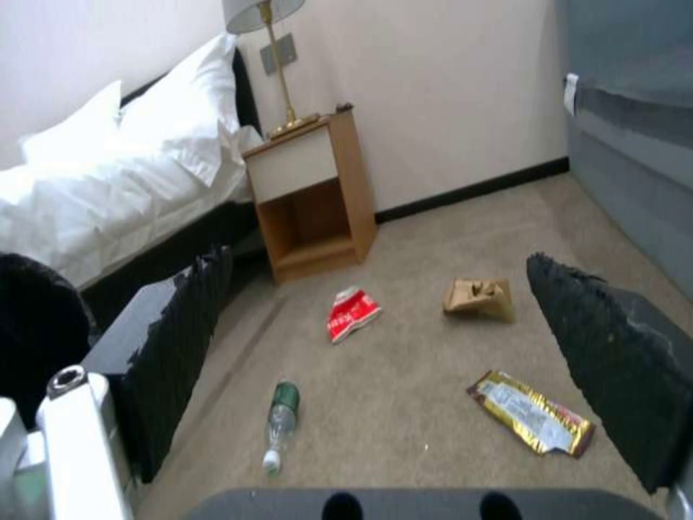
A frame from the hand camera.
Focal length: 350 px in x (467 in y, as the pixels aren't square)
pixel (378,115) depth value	160.9 cm
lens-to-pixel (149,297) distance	9.1 cm
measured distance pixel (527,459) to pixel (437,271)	62.6 cm
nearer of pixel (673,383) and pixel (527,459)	Pixel (673,383)
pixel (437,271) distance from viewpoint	112.0 cm
